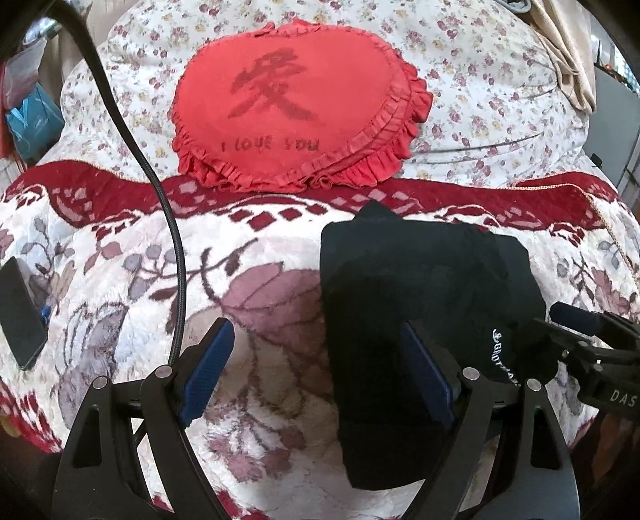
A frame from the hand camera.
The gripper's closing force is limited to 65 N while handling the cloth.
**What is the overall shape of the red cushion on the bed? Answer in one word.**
Heart

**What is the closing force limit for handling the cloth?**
65 N

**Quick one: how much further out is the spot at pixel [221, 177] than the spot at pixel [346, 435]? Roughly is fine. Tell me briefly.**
I'd say 21 centimeters.

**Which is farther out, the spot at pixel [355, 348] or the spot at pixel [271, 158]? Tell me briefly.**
the spot at pixel [271, 158]

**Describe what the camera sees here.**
A bed is covered with a floral blanket in white and dark red, with a red cushion resting against pale flowered bedding at the back. A folded black cloth lies on the blanket, and a dark phone-like object is at the left. Black gripper fingers with blue pads reach in from the bottom, and a black cable runs down the left side.

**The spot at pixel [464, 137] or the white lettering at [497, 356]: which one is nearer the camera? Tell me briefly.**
The white lettering at [497, 356] is closest.

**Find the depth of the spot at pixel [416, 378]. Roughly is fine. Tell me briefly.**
9 centimeters from the camera.

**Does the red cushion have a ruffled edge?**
Yes, it does.

